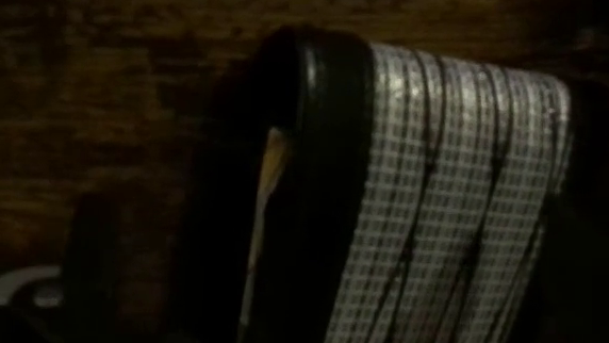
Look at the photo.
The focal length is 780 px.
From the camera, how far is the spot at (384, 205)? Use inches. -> Around 6.4 in.
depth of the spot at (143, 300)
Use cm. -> It's roughly 17.7 cm from the lens.
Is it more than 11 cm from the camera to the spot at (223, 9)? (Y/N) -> Y
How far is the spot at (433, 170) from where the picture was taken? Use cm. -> About 16.7 cm from the camera.
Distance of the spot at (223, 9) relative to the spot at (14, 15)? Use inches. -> 1.7 in or so.
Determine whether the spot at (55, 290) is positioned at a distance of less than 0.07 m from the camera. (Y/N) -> N
